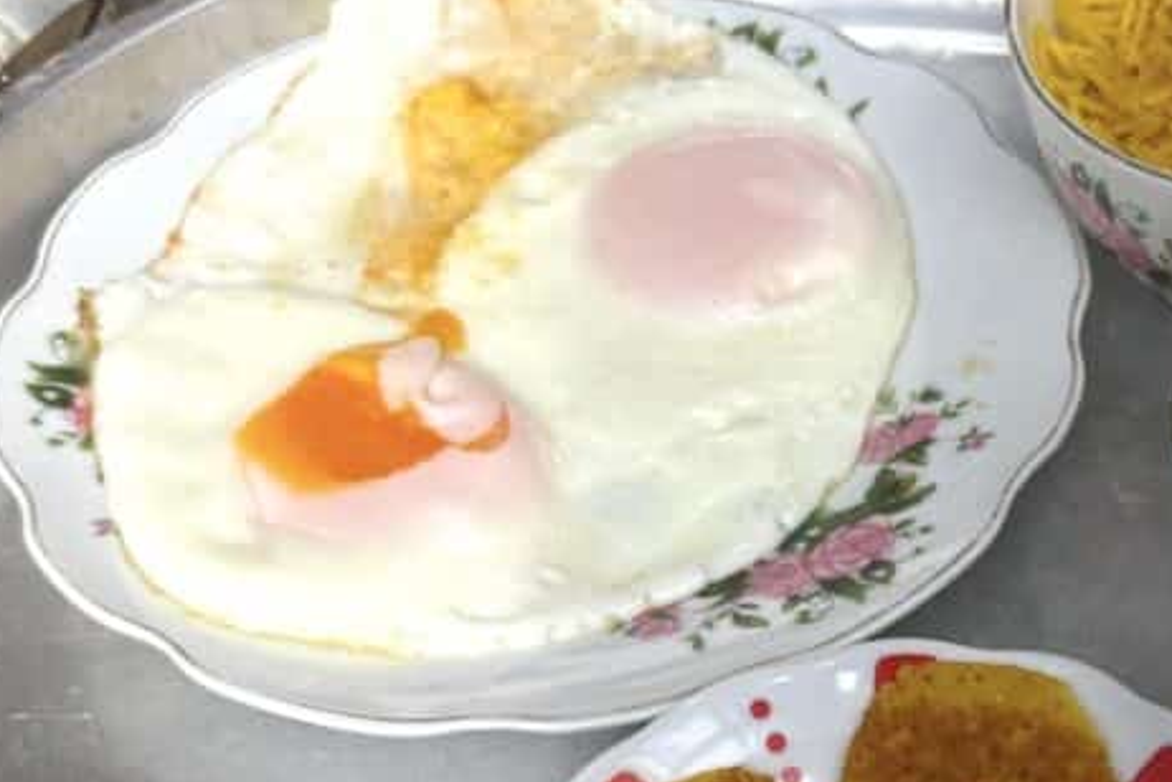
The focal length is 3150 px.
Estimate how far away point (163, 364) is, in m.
0.648
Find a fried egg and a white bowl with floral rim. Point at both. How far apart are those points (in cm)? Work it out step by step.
Fried egg: at (501, 336), depth ≈ 66.7 cm
White bowl with floral rim: at (719, 628), depth ≈ 60.7 cm
Gap across the image ≈ 8.1 cm
Depth gap = 66.7 - 60.7 = 6.0 cm
Distance = sqrt(gap across the image^2 + depth gap^2) = sqrt(8.1^2 + 6.0^2) = 10.1 cm
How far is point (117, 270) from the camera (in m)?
0.670
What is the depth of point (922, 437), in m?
0.643
